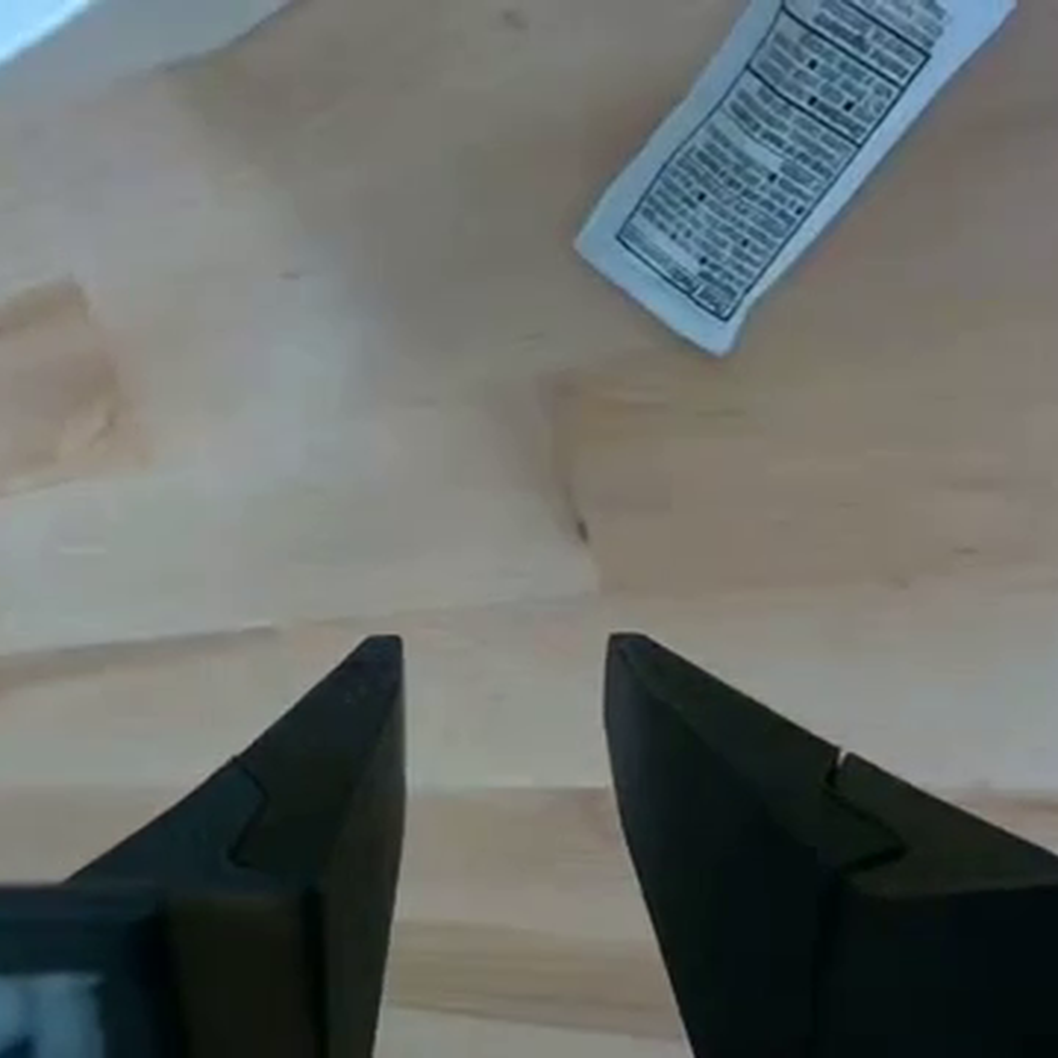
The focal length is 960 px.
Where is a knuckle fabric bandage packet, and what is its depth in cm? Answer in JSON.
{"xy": [830, 72], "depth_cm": 12.7}
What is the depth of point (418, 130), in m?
0.158
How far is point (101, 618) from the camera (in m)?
0.252
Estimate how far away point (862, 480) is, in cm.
15.3
